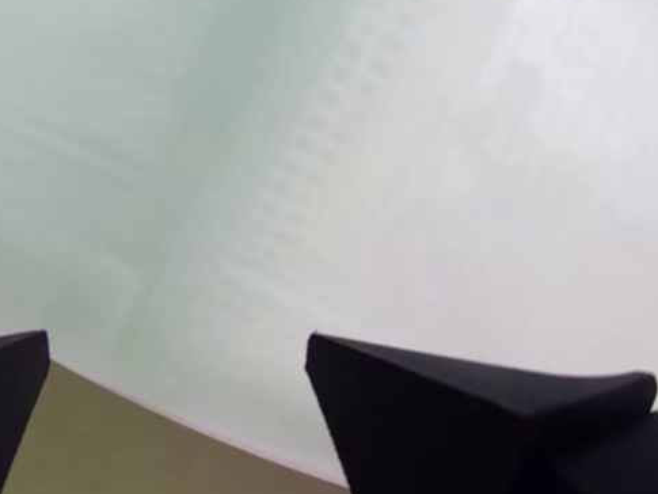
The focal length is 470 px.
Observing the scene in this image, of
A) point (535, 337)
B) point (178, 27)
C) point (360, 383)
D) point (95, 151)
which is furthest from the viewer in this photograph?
point (535, 337)

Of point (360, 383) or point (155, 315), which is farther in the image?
point (155, 315)

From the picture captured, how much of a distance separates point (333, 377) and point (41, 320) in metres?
0.583

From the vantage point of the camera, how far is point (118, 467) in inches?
19.63

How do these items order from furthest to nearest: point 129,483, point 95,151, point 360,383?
1. point 129,483
2. point 95,151
3. point 360,383

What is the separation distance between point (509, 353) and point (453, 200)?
0.250 metres

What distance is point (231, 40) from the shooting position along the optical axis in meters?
0.388

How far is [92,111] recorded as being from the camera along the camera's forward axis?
40.8 centimetres

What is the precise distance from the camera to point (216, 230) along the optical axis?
0.481 m

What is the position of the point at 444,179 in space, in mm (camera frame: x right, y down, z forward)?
(121, -65, 469)

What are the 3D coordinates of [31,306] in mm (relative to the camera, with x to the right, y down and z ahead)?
(-382, 84, 523)

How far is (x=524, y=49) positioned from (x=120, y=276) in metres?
0.506

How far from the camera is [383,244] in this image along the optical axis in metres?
0.502

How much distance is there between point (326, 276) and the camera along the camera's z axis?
516 millimetres

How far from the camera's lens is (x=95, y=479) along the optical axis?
46.6cm

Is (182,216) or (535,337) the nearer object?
(182,216)

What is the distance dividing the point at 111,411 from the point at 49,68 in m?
0.444

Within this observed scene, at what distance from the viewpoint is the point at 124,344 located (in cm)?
55.6

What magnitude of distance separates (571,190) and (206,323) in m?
0.456

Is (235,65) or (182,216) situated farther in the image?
(182,216)

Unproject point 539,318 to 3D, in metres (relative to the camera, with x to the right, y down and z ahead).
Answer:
(0.283, 0.092, 0.569)

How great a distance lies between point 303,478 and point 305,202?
43.3 centimetres

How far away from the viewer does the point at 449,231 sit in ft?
1.637
